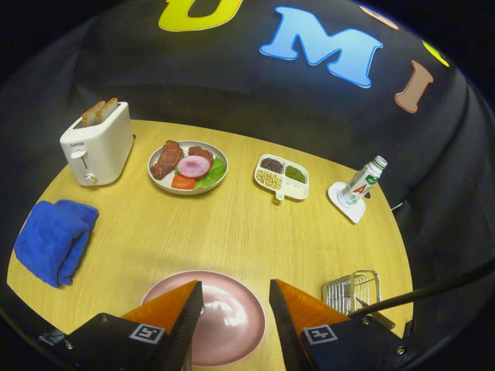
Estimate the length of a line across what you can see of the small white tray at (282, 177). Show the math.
Physical span ≈ 16.8 cm
Edge pixels: (255, 169), (309, 190)
Apparent span = √((309 − 255)² + (190 − 169)²) = 58 px
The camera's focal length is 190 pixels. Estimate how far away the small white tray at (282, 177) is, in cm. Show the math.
Distance = focal length × physical span ÷ apparent span = 190 × 16.8 ÷ 58 = 55.0 cm
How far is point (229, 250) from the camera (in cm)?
35.5
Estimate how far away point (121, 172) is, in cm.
42.3
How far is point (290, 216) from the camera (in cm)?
45.5
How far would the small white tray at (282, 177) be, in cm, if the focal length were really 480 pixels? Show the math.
Distance = focal length × physical span ÷ apparent span = 480 × 16.8 ÷ 58 = 139.0 cm
